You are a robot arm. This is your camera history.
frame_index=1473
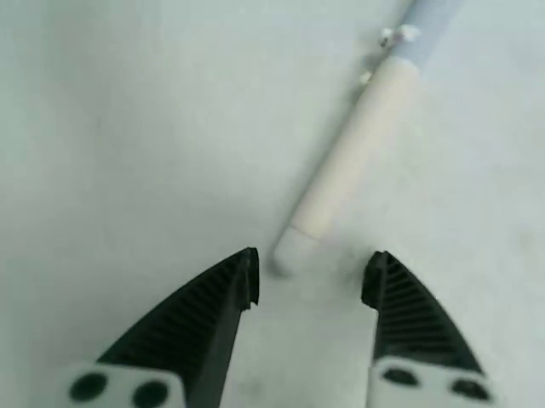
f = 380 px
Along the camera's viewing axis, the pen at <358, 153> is 131 mm out.
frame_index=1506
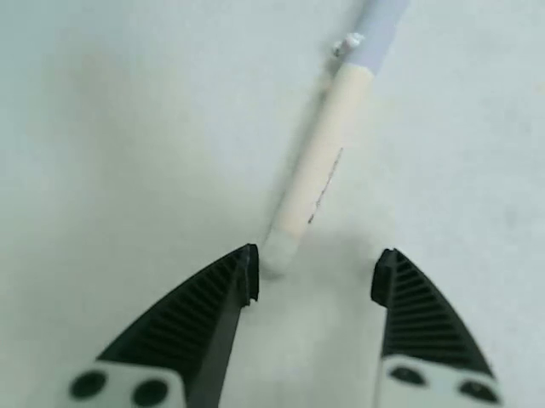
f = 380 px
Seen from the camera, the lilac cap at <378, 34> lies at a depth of 139 mm.
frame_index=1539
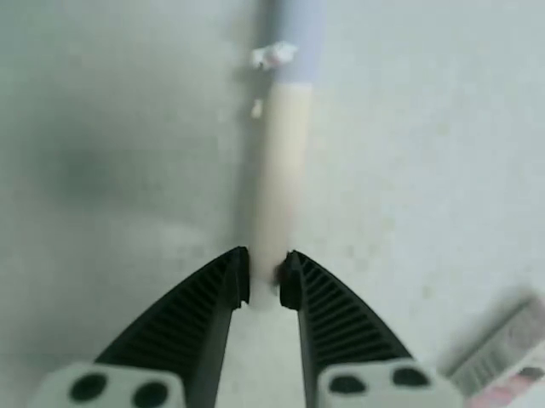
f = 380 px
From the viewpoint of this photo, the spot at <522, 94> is 111 mm away.
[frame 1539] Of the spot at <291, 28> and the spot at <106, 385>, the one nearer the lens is the spot at <106, 385>.
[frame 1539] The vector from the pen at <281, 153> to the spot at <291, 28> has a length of 35 mm.
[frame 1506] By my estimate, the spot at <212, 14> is 152 mm from the camera.
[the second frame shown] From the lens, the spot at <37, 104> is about 165 mm away.
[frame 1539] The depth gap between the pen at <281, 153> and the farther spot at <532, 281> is 26 mm.
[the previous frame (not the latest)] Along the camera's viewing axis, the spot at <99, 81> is 160 mm out.
